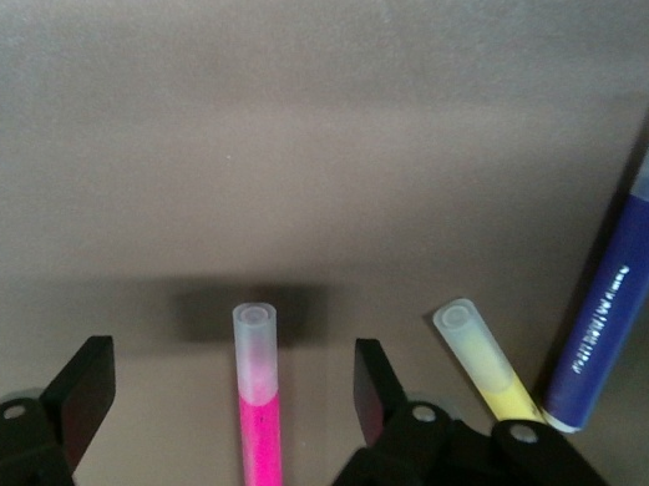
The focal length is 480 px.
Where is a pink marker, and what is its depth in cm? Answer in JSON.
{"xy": [253, 320], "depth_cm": 17.4}
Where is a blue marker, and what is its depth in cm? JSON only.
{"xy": [627, 271], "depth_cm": 16.1}
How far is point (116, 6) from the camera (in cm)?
14.1
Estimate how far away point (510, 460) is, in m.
0.093
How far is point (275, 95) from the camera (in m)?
0.151
